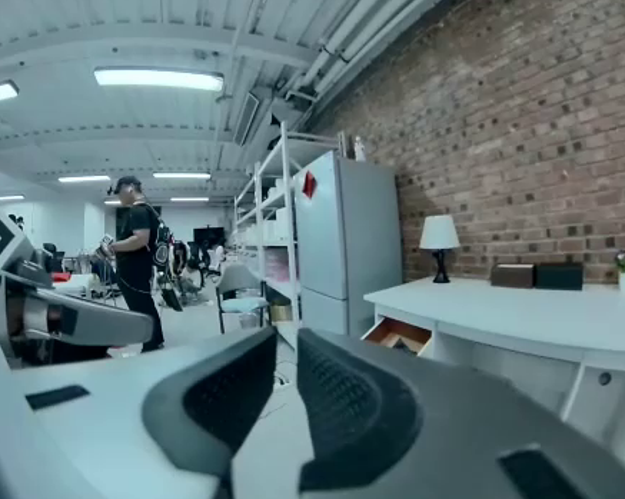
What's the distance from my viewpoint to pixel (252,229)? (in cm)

approx. 284 cm

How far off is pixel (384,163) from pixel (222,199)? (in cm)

approx. 389 cm

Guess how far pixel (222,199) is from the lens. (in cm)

approx. 446 cm

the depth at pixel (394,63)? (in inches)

approx. 51 in

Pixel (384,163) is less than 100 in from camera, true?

yes

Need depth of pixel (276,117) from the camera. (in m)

approx. 2.20 m

